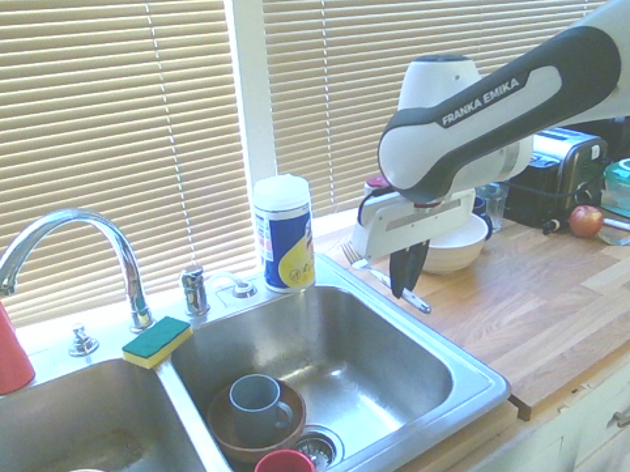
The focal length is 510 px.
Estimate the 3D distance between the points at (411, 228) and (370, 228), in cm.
7.4
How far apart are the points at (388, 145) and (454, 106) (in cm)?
8.7
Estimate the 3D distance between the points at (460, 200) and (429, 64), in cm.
22.5
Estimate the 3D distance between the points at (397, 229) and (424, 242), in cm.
7.5
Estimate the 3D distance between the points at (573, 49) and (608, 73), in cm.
3.2
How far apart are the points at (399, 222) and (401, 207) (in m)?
0.03
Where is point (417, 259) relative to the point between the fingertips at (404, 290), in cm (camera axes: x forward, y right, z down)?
-3.4, 1.3, -5.1
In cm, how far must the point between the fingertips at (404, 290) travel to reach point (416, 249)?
7.9
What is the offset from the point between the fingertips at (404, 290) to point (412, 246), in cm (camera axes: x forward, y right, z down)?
-5.3, 0.1, -7.1
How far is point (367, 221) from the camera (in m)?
0.66
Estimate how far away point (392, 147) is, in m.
0.53
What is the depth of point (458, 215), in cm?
74.6
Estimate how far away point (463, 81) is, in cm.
58.3
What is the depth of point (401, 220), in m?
0.69
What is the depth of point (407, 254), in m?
0.73
